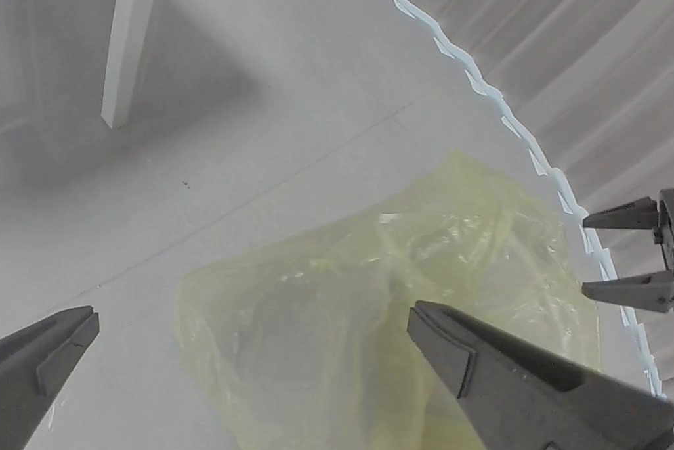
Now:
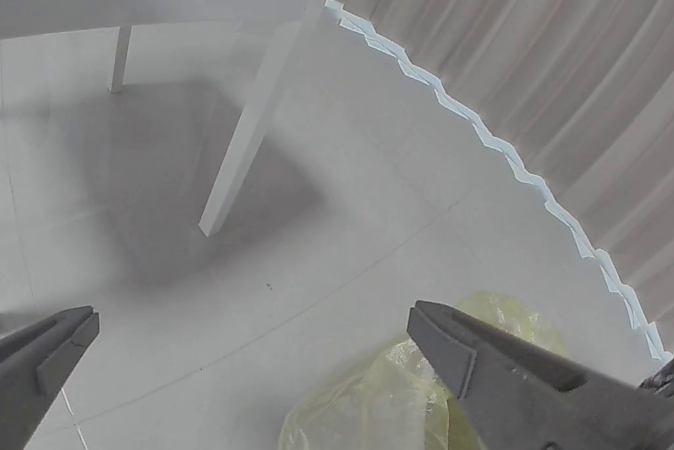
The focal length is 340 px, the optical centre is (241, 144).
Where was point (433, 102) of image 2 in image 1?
[389, 5]
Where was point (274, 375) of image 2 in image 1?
[191, 289]
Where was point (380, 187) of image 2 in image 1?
[324, 80]
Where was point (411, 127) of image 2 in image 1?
[362, 25]
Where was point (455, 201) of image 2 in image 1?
[407, 102]
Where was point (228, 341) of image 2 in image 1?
[134, 250]
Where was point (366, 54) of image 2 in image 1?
out of view
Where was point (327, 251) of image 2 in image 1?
[258, 146]
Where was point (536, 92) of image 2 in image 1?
[498, 1]
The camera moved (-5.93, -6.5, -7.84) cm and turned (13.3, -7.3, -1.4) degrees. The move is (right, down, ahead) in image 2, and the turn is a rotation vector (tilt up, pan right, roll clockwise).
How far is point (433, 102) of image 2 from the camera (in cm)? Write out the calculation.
Match in image 1: (389, 5)
Lens distortion: too large to triangulate
Depth by eye ≈ 122.5 cm
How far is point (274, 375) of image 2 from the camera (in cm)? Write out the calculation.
Match in image 1: (191, 289)
Lens distortion: too large to triangulate
Depth by eye ≈ 38.7 cm
